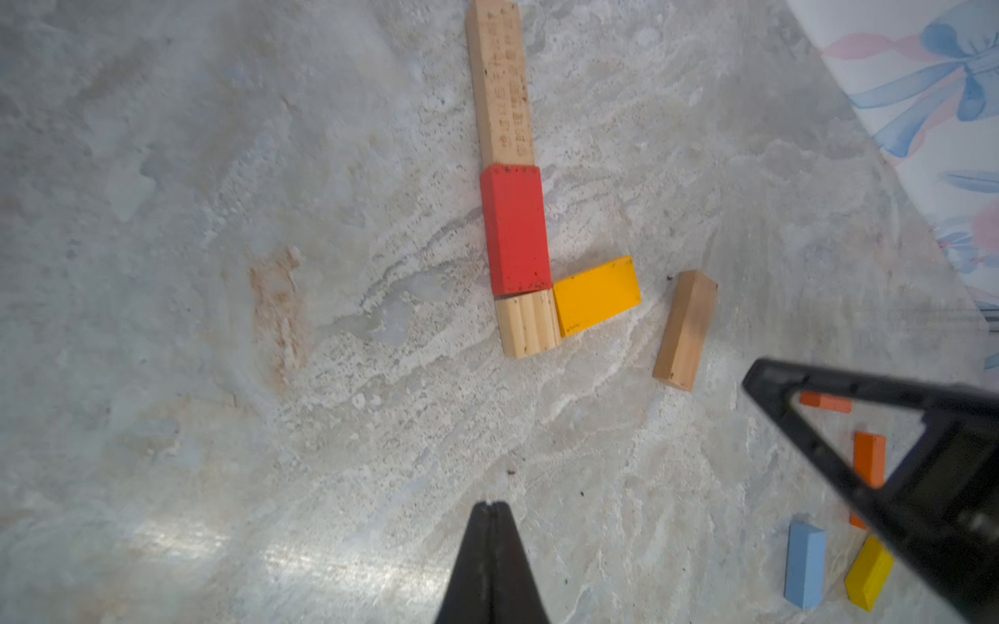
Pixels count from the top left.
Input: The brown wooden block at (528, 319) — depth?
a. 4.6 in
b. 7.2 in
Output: b.
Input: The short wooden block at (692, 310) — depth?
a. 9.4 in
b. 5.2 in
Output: a.
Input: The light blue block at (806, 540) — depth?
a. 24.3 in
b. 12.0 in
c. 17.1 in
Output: b.
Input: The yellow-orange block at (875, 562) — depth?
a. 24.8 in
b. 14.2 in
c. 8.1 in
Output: b.
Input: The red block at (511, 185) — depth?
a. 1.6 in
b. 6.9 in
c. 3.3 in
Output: b.
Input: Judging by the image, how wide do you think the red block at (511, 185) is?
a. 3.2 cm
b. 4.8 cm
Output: a.
